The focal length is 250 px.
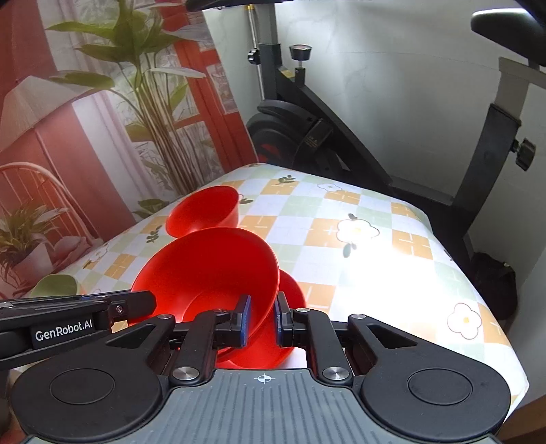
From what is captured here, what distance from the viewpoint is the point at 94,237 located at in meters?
0.585

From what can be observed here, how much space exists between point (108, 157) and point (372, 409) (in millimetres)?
689

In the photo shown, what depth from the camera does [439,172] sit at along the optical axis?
2.300 ft

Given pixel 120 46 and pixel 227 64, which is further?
pixel 227 64

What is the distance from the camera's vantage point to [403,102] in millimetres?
674

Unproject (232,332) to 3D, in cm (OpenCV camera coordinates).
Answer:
(-1.5, 4.2, 9.0)

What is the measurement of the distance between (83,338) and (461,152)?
882 mm

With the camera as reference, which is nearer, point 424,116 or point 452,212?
point 452,212

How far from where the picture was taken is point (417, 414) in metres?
0.036

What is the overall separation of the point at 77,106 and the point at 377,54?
2.803 feet

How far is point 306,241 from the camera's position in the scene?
0.338 m

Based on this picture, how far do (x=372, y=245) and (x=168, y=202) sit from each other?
0.570 meters

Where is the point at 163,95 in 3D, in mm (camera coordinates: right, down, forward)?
(-272, -326, 551)

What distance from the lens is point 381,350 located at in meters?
0.063

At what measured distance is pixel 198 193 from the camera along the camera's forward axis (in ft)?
1.358

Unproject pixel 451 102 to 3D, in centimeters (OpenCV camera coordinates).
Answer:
(51.5, -35.3, 54.0)

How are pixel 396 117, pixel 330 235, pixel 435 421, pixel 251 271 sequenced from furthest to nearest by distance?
pixel 396 117, pixel 330 235, pixel 251 271, pixel 435 421

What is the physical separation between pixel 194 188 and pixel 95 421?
0.720 m

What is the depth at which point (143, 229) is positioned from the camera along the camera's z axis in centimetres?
48.0

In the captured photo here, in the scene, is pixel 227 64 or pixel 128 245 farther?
pixel 227 64

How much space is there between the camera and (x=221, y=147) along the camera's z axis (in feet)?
2.290

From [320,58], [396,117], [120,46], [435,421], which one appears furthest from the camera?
[320,58]

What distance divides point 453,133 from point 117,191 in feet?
3.182
